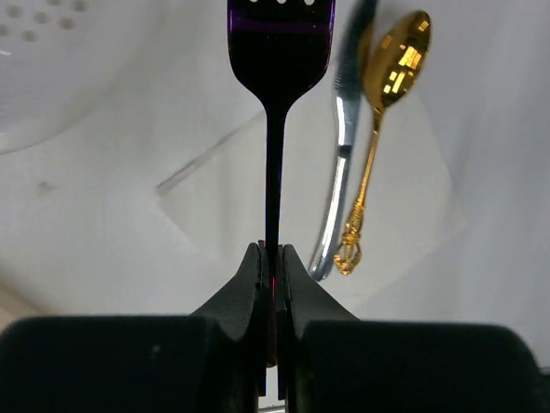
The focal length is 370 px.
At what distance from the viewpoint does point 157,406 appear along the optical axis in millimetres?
29

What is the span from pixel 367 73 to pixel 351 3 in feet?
0.151

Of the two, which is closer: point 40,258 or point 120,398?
point 120,398

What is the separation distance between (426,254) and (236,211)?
0.620 feet

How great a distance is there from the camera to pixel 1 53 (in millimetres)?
200

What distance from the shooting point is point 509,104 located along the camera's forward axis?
1.005ft

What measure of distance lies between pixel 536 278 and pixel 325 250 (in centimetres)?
27.1

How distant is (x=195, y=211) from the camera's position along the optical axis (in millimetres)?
263

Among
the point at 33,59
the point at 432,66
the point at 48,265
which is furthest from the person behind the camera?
the point at 432,66

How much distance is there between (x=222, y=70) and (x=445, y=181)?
210mm

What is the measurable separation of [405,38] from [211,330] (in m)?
0.246

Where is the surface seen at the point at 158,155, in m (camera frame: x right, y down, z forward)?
(-0.077, -0.034, 0.243)

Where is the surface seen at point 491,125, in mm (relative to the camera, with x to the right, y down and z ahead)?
(185, -69, 309)

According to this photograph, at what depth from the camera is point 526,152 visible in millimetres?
330

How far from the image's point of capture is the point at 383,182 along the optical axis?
0.980 ft

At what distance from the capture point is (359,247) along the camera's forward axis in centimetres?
31.4

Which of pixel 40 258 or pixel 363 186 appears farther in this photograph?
pixel 363 186

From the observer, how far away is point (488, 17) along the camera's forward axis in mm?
273

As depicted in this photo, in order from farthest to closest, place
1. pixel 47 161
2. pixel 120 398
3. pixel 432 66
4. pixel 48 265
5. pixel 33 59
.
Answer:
pixel 432 66, pixel 48 265, pixel 47 161, pixel 33 59, pixel 120 398

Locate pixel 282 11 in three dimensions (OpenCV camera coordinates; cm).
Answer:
(0.2, -4.8, 8.9)

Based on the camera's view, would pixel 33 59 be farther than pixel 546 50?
No

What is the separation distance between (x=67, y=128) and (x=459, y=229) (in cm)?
33.0

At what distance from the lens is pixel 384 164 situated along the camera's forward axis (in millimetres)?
293
